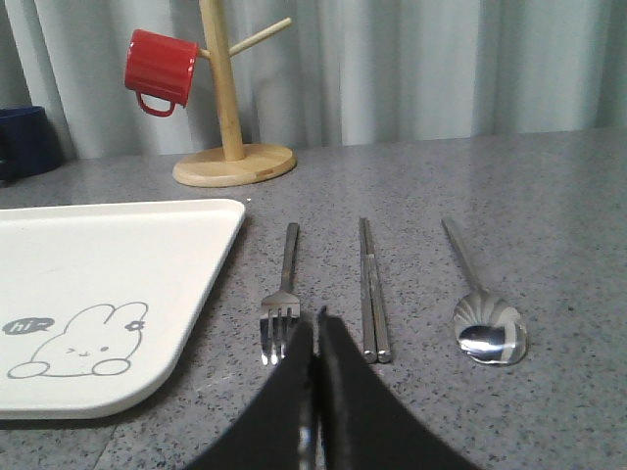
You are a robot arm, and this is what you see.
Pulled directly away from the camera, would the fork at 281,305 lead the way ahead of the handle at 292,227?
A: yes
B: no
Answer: B: no
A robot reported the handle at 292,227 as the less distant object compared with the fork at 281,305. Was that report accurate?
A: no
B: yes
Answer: A: no
